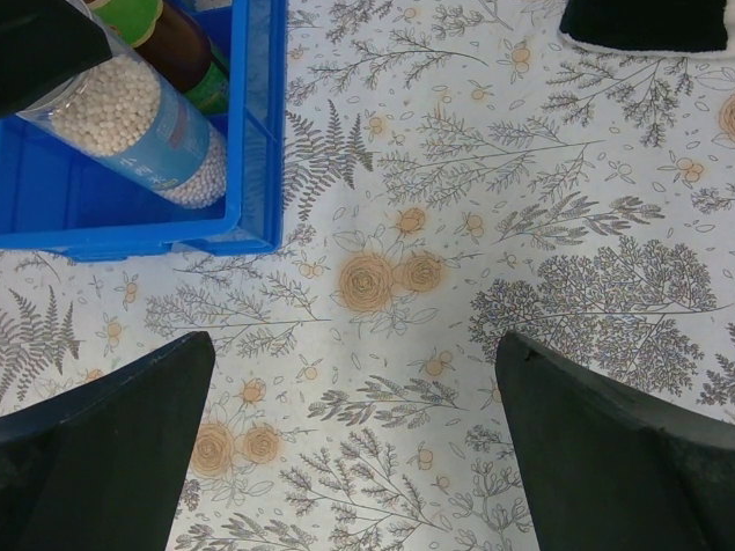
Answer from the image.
[request] Estimate the camera's range to the surface at (640, 442). Give it in mm.
[reply] 75 mm
[request] The surface at (442, 92) is how far from the camera (mm)?
[reply] 379 mm
[request] Would the surface at (451, 318) be farther from the viewpoint than the surface at (530, 391)?
[reply] yep
[request] When you look at this photo, can you tell me which of the two, the surface at (521, 493) or the surface at (114, 380), is positioned farther away from the camera that took it?
[reply] the surface at (521, 493)
[request] Say the depth of the surface at (637, 131). Give it in mm.
[reply] 346 mm
[request] What's the 3D distance the surface at (442, 92) to the surface at (637, 131) (mm)?
[reply] 138 mm
